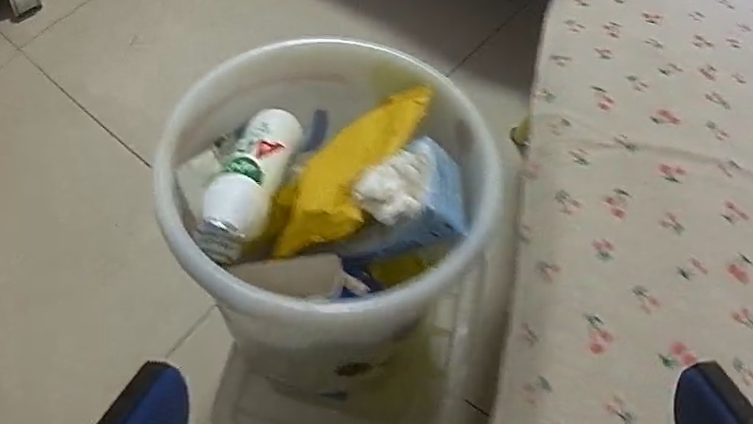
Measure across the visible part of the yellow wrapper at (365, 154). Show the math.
Real size ~ 13.2 cm
Edge pixels: (282, 258), (422, 85)
Apparent size = sqrt((422 - 282)**2 + (258 - 85)**2) = 223 px
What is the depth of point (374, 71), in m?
0.362
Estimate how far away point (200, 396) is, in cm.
51.1
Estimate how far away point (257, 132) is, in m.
0.336
